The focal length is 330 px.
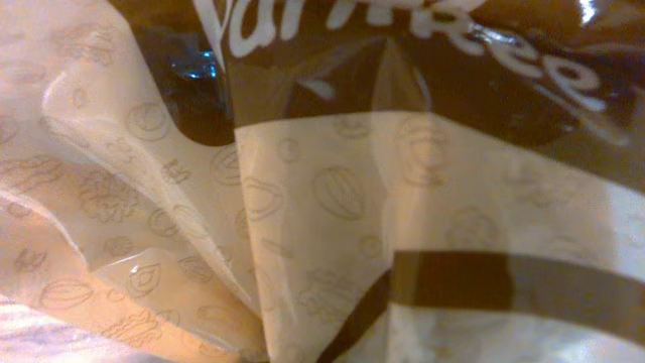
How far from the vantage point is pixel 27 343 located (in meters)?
0.111

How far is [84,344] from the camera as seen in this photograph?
0.367 feet

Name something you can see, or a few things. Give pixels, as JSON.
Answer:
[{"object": "brown-and-cream nut bag", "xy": [333, 203]}]

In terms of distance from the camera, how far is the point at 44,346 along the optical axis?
112 millimetres
